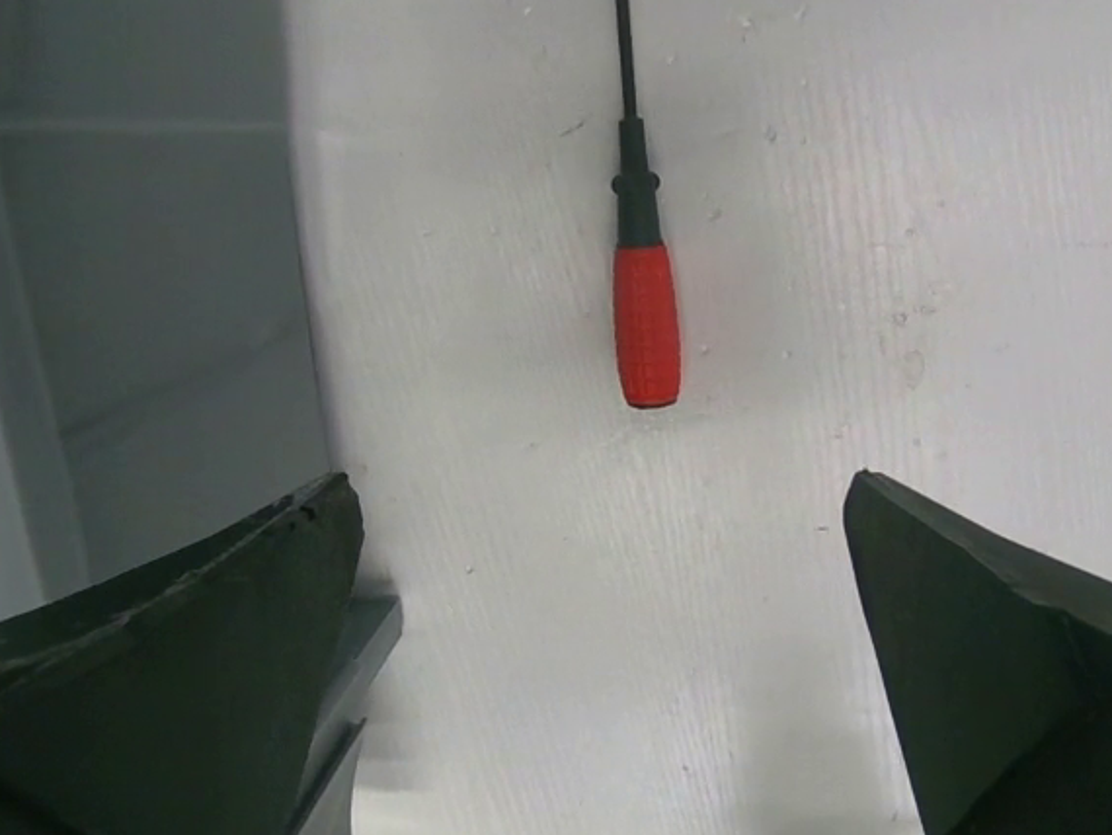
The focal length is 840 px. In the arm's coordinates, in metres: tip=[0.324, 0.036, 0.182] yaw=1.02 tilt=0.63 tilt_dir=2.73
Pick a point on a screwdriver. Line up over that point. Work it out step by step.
Screwdriver: pixel (644, 311)
Going straight down, the gripper lands at: (647, 328)
Gap right in the picture ≈ -0.001 m
Gap up in the picture ≈ 0.005 m
Picture right, in the arm's axes = (cos(yaw), sin(yaw)) = (cos(1.02), sin(1.02)) = (0.523, 0.852)
Picture up, in the arm's axes = (-sin(yaw), cos(yaw)) = (-0.852, 0.523)
Move = gap right * picture right + gap up * picture up = -0.001 * (0.523, 0.852) + 0.005 * (-0.852, 0.523) = (-0.005, 0.002) m
Goal = tip + move = (0.324, 0.036) + (-0.005, 0.002) = (0.319, 0.038) m
Distance to move = sqrt((-0.005)^2 + 0.002^2) = 0.005 m
Lined up to begin with (within 0.02 m)? 0.005 < 0.02, so yes
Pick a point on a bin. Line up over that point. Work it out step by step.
Bin: pixel (79, 262)
Going straight down, the gripper lands at: (647, 328)
Gap right in the picture ≈ -0.116 m
Gap up in the picture ≈ 0.036 m
Picture right, in the arm's axes = (cos(yaw), sin(yaw)) = (cos(1.02), sin(1.02)) = (0.523, 0.852)
Picture up, in the arm's axes = (-sin(yaw), cos(yaw)) = (-0.852, 0.523)
Move = gap right * picture right + gap up * picture up = -0.116 * (0.523, 0.852) + 0.036 * (-0.852, 0.523) = (-0.091, -0.080) m
Goal = tip + move = (0.324, 0.036) + (-0.091, -0.080) = (0.233, -0.044) m
Distance to move = sqrt((-0.091)^2 + (-0.080)^2) = 0.121 m
Lined up to begin with (within 0.02 m)? 0.121 >= 0.02, so no
